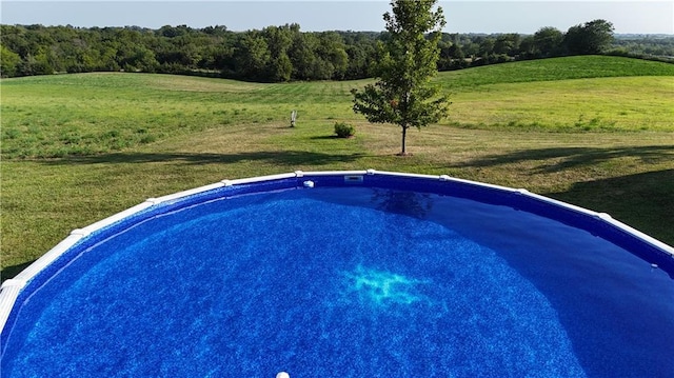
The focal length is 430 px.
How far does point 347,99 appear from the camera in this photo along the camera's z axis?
4844 centimetres

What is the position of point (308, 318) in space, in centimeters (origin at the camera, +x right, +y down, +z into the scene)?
(-57, 255, 839)

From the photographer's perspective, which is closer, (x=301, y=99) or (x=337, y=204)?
(x=337, y=204)

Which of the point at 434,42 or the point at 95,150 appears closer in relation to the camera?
the point at 434,42

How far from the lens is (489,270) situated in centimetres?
1030

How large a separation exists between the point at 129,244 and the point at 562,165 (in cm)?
1459

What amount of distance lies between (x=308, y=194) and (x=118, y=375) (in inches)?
346

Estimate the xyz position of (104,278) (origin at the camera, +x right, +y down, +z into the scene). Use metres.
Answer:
(-5.20, 2.00, 9.53)

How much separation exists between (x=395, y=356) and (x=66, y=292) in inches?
270

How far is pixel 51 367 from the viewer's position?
6832mm

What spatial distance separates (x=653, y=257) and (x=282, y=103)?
39309 millimetres

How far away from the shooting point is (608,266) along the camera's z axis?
10.0 metres

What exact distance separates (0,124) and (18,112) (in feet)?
23.8

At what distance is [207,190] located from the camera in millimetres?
13539

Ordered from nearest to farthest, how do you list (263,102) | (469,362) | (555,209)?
1. (469,362)
2. (555,209)
3. (263,102)

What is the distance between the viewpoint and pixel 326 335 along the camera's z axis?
25.9 ft

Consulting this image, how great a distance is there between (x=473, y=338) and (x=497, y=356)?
565 mm

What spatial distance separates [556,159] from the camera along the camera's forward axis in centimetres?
1633

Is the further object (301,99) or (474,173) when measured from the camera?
(301,99)

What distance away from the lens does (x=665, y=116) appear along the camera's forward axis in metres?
28.9

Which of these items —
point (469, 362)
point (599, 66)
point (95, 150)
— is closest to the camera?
point (469, 362)

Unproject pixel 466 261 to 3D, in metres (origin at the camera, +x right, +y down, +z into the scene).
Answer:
(3.25, 1.83, 10.72)

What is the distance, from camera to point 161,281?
31.3ft
